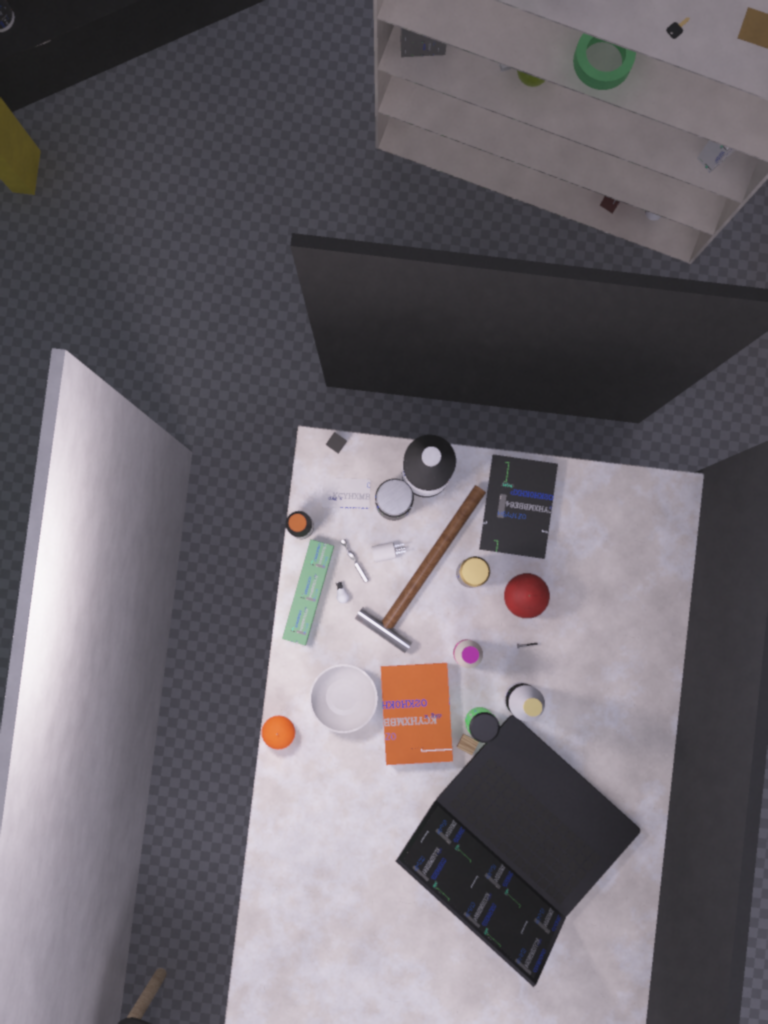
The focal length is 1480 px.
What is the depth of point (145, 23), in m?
3.69
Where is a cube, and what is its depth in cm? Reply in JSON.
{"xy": [336, 442], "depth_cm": 266.7}
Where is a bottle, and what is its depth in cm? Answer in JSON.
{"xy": [428, 465], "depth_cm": 238.9}
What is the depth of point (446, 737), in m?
2.63
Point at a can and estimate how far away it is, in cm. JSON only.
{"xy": [482, 724], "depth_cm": 252.9}
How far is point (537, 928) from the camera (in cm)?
256.4
